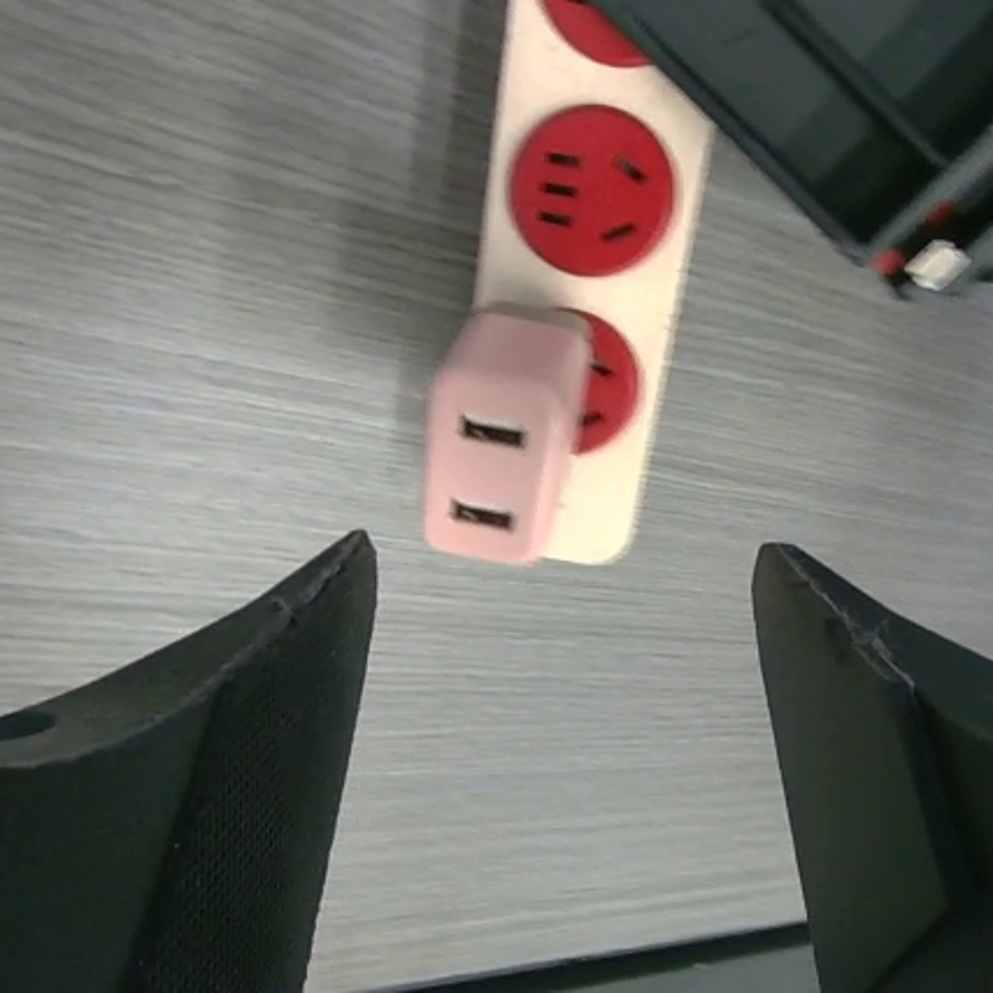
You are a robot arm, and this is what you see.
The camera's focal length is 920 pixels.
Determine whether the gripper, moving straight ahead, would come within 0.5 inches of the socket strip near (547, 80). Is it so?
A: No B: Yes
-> A: No
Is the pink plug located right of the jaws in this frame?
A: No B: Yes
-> A: No
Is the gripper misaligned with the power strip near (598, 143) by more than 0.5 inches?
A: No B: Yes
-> B: Yes
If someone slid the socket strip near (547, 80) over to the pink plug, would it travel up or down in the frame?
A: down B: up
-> A: down
